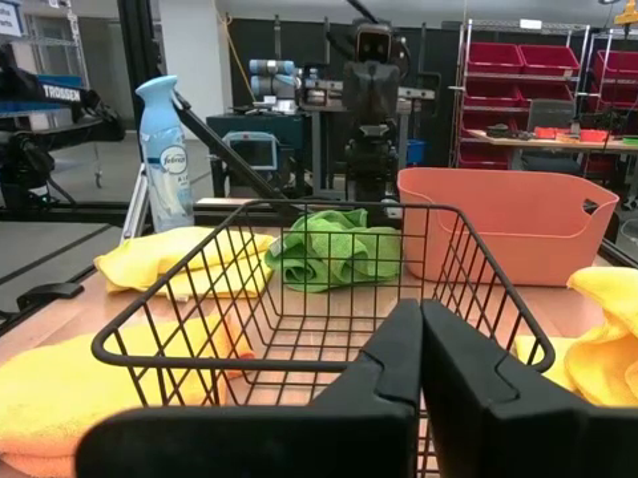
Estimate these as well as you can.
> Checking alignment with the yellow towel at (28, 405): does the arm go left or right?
left
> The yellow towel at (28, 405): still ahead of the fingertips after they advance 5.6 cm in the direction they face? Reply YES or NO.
YES
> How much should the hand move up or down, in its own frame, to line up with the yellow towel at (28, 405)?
down by 14.4 cm
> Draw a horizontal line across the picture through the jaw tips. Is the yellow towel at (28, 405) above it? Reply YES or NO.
NO
